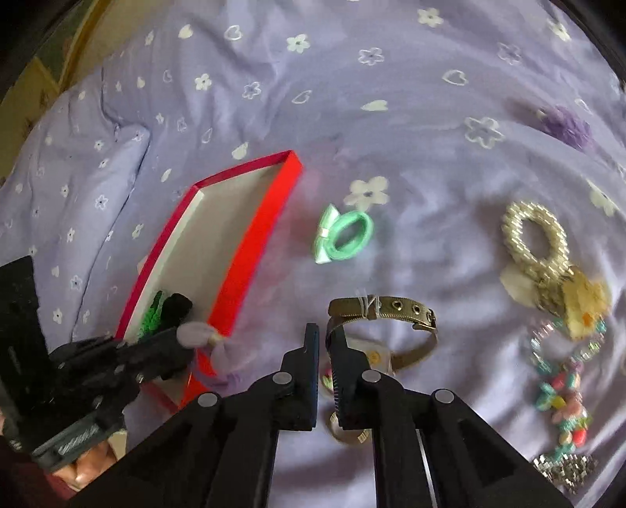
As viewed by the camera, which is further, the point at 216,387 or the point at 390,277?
the point at 390,277

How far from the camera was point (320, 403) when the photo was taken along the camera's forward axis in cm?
13.4

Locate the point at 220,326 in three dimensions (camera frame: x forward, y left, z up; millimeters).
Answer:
(174, 77, -46)

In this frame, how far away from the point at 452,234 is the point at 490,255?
0.109 ft

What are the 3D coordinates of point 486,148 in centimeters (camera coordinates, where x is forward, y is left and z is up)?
(16.4, -15.7, 11.3)

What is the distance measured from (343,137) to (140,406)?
0.374m

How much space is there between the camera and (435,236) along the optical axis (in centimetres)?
15.9

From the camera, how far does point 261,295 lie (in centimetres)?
19.7

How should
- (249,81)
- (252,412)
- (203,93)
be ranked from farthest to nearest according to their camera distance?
1. (203,93)
2. (249,81)
3. (252,412)

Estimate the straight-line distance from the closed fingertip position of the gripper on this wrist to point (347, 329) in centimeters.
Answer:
3.2

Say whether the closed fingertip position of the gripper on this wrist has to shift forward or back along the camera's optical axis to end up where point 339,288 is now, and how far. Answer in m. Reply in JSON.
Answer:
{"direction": "forward", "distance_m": 0.044}

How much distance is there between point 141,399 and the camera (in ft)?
0.567

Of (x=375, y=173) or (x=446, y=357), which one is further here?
(x=375, y=173)

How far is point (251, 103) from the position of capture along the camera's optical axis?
383mm

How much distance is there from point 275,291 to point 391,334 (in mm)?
99

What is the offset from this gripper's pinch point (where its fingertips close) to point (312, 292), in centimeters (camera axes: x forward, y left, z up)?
(5.1, 0.5, 1.8)

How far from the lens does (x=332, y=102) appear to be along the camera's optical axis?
0.287 m

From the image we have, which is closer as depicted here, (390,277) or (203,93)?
(390,277)

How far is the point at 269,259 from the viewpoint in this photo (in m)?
0.213

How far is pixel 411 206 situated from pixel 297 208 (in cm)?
11.1

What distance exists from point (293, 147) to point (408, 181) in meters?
0.173

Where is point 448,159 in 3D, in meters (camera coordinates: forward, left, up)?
(0.179, -0.118, 0.098)

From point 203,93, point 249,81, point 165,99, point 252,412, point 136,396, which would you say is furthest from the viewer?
point 165,99

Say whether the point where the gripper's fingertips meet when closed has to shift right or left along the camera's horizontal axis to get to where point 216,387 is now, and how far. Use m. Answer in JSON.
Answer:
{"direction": "left", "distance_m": 0.059}

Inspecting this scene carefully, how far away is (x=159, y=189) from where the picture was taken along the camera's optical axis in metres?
0.447

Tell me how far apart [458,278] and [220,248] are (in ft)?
0.779

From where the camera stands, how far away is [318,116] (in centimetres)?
28.8
